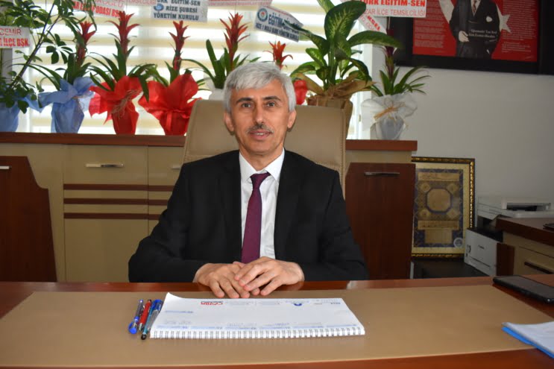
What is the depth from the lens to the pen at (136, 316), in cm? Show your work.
Edge pixels: (140, 299), (131, 334)
Actual size across the view ≈ 6.2 cm
Size in the image = sqrt((140 - 131)^2 + (334 - 299)^2) = 36 px
Focal length ≈ 460 px
Depth = focal length * actual size / size in the image = 460 * 6.2 / 36 = 79.2 cm
